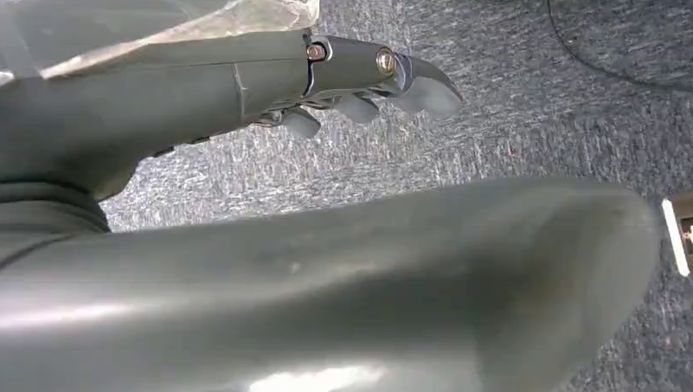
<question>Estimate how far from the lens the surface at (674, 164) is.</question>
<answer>54cm</answer>
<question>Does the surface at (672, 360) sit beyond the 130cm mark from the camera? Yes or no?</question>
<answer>No</answer>
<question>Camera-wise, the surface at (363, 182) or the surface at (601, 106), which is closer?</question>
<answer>The surface at (601, 106)</answer>
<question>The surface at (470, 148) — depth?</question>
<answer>65cm</answer>
